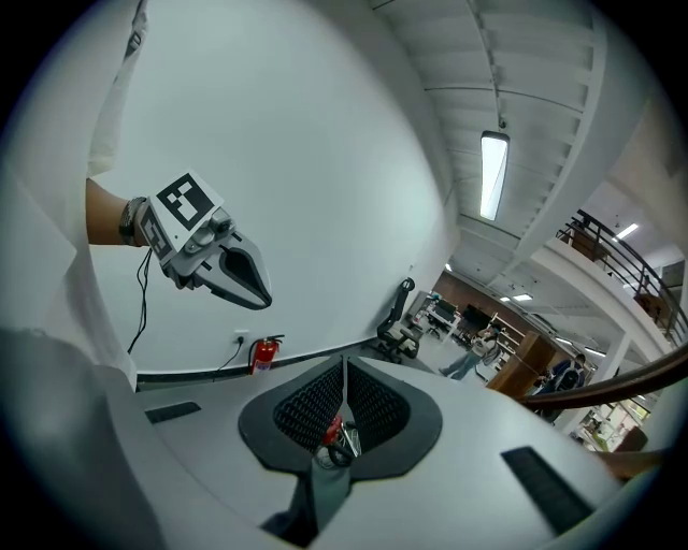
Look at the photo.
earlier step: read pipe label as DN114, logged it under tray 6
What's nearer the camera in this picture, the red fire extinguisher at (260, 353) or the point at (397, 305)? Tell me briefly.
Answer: The red fire extinguisher, by the look of it.
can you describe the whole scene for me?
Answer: a black gripper sits low in the view over a pale table, with some small red and metallic-looking stuff between its jaws. on the left, a person's hand holds another gripper with black and white markers on it, in front of a plain white wall. off to the right there's a busy workspace with people, furniture and an upper level with a railing.
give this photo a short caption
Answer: a gripper's-eye view of a white table, with a second hand-held gripper raised on the left.
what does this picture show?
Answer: it's a fisheye view past a black gripper over a pale table, with another gripper held by someone on the left and a big indoor workspace behind.
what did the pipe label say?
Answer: it said DN114
